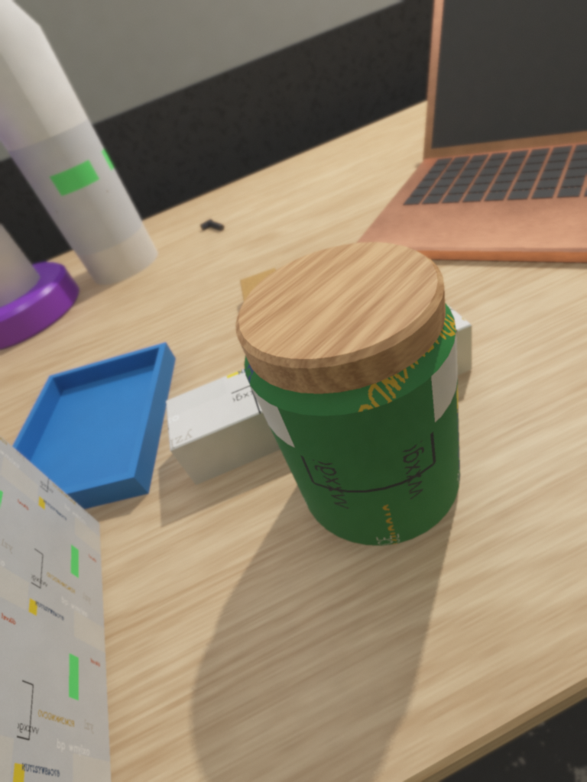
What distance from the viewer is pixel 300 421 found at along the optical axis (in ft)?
0.482

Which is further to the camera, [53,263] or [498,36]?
[53,263]

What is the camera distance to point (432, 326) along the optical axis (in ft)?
0.445

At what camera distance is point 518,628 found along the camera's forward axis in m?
0.166

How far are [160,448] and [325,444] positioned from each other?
0.576 feet

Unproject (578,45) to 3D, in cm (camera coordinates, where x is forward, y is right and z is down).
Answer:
(40.2, 26.5, -32.0)

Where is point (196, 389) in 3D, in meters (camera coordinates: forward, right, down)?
(0.270, -0.060, -0.001)

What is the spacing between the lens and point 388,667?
0.554 feet

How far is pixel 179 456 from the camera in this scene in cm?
24.3

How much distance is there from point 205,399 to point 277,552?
9.9cm

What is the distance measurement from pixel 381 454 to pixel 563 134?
0.454 metres

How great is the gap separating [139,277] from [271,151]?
439 mm

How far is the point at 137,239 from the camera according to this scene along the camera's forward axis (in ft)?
1.692

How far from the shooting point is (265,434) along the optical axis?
0.251m

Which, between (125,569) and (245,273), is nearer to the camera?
(125,569)

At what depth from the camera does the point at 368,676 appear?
0.169 metres

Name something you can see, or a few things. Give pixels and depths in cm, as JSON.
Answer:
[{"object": "tray", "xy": [101, 426], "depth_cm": 32.4}]
